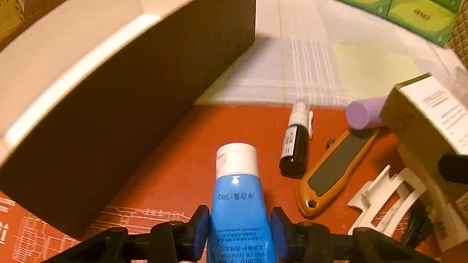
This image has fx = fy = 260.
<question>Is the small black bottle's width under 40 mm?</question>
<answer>Yep.</answer>
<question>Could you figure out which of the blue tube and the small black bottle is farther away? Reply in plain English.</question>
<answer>It's the small black bottle.</answer>
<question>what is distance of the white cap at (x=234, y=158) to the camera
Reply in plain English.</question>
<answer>Depth: 163 mm.</answer>
